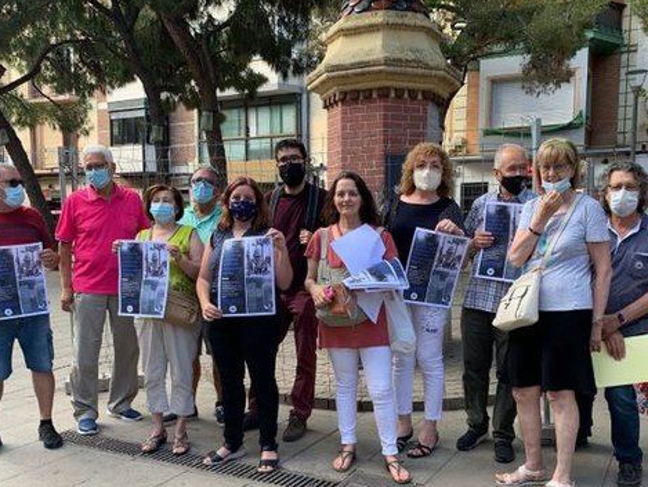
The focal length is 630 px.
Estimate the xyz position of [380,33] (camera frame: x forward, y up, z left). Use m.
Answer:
(5.23, 1.76, -0.48)

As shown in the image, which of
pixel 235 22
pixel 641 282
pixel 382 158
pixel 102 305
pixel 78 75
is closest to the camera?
pixel 641 282

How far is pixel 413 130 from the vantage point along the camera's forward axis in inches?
210

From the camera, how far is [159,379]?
13.5 ft

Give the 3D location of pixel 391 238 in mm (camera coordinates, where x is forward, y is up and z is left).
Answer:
(3680, 29, -400)

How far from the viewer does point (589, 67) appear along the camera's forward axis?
737 inches

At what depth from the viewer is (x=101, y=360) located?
255 inches

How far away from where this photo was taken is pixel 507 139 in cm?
1938

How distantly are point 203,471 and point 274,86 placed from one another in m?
20.9

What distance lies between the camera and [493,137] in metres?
19.7

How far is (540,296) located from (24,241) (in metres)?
3.22

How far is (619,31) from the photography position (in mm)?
18340

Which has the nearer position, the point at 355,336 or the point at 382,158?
the point at 355,336

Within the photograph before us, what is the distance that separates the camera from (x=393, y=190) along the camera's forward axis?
530cm

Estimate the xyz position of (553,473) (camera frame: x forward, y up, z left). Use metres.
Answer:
(3.46, -1.28, -1.28)

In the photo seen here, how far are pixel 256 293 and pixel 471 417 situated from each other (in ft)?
5.33

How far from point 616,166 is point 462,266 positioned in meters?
1.04

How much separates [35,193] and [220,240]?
14338 millimetres

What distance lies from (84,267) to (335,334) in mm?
1967

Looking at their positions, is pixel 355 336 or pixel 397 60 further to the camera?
pixel 397 60

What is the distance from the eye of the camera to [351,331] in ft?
11.8

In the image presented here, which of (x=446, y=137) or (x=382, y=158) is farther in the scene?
(x=446, y=137)

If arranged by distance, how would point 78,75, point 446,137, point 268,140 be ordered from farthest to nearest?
point 268,140
point 446,137
point 78,75
